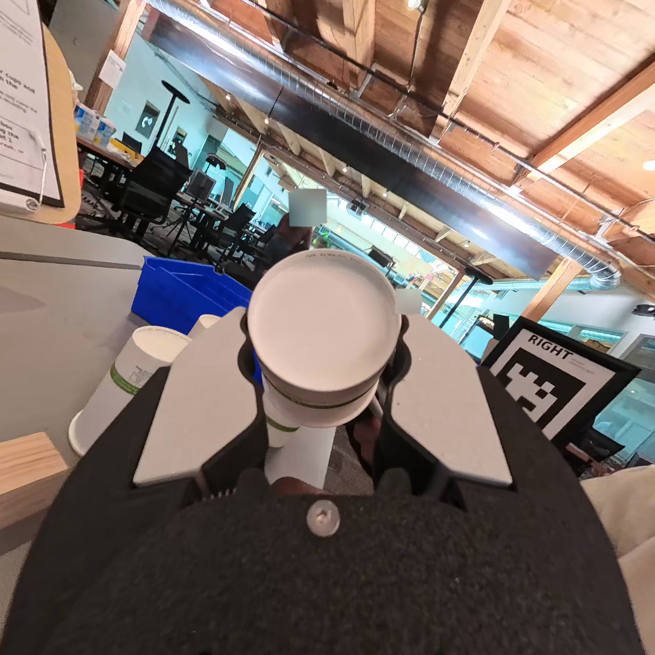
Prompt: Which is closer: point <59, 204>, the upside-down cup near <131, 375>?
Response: The upside-down cup near <131, 375>.

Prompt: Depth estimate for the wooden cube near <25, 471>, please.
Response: 17.6 cm.

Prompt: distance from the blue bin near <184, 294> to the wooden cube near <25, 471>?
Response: 31.4 cm.

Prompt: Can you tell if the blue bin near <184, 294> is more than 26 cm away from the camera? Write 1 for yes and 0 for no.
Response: 1

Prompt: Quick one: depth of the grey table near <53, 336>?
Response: 33.5 cm.

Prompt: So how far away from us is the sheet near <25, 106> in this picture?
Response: 30.9 cm.

